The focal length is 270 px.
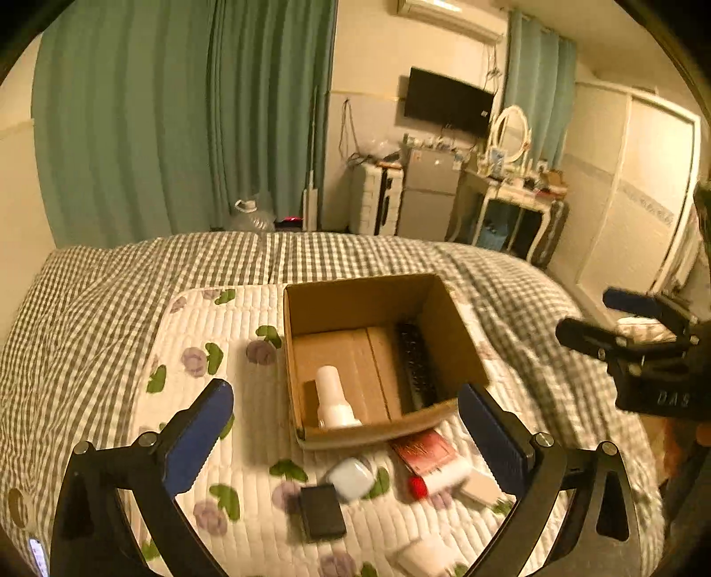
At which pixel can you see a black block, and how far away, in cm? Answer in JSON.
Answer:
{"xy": [321, 510], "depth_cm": 22.1}

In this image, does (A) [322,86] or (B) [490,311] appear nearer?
(B) [490,311]

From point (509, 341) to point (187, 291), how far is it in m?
0.58

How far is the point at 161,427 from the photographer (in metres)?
0.25

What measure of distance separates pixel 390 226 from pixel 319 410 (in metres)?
1.72

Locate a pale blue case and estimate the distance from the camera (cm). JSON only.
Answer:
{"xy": [351, 479], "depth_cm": 27.0}

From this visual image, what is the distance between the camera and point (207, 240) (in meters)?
0.56

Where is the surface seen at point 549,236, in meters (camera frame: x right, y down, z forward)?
(1.847, -0.600, 1.900)

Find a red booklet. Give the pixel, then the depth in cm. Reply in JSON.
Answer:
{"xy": [425, 450], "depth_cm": 30.3}

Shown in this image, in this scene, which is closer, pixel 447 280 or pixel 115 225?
pixel 447 280

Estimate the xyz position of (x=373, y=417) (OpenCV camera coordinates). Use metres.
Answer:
(0.038, 0.153, 0.343)

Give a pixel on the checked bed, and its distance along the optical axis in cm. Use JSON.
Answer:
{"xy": [111, 284], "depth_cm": 40.8}

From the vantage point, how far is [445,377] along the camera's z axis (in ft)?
1.20

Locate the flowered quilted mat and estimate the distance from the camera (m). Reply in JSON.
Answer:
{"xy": [249, 453], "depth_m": 0.282}

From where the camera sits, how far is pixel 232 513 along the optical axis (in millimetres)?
216

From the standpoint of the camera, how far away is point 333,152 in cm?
189.2

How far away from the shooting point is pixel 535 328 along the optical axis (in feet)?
1.30

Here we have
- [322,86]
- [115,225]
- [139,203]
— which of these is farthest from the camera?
[322,86]

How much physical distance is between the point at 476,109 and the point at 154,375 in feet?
8.07

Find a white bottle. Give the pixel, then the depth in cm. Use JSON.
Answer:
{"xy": [333, 400], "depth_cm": 32.3}

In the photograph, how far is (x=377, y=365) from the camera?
399 mm

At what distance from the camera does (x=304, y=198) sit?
213.8 centimetres

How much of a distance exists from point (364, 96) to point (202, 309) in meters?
2.00
